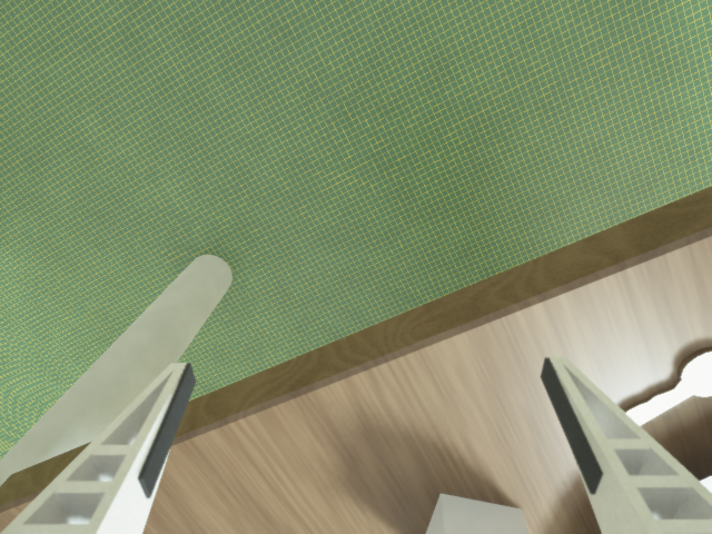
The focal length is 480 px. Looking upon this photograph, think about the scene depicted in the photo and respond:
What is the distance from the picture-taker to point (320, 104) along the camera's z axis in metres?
0.850

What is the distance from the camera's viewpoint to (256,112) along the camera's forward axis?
2.833 feet

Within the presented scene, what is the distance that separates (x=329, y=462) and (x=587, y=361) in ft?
0.354

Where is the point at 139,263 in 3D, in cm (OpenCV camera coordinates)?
(-44.6, -0.8, 99.7)

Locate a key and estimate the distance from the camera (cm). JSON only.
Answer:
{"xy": [680, 391], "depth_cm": 17.2}

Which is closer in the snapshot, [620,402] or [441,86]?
[620,402]

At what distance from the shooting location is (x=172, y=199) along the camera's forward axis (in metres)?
0.938

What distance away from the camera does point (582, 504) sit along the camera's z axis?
20.0 cm

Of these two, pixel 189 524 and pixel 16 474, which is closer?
pixel 189 524

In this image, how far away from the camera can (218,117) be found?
34.28 inches

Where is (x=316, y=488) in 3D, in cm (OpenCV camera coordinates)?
(-1.7, 9.4, 20.6)

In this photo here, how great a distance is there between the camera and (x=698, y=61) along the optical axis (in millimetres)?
787

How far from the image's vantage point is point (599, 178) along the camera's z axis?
871mm

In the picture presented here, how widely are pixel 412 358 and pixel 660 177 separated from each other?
0.884 metres

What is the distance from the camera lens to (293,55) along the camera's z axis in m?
0.822

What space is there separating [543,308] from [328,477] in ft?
0.368

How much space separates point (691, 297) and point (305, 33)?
78.5 cm

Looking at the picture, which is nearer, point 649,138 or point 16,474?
point 16,474
